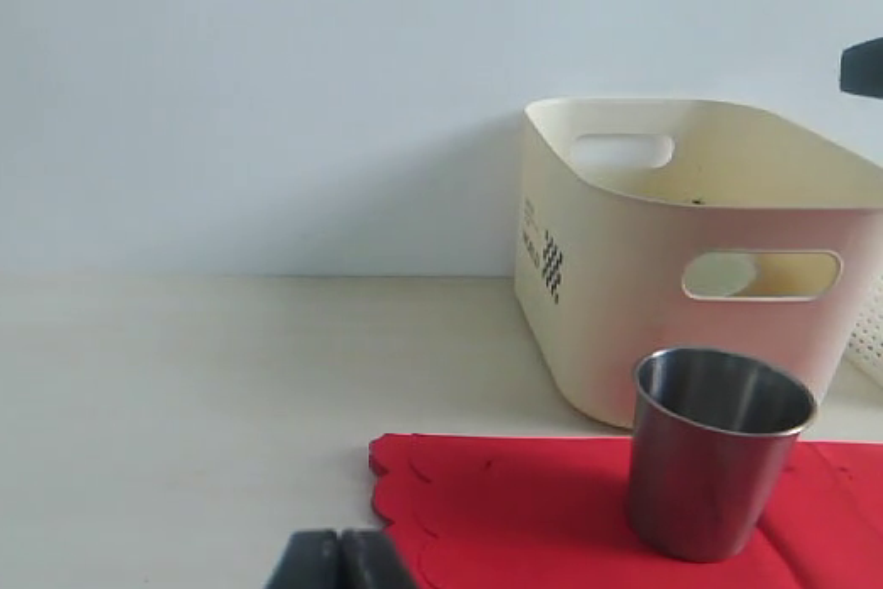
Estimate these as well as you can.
Give an estimate of the overall length of the steel cup. Answer: 0.098 metres
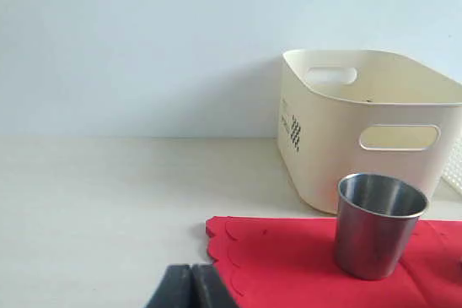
Give an estimate of the overall length of the cup. Answer: 0.102 metres
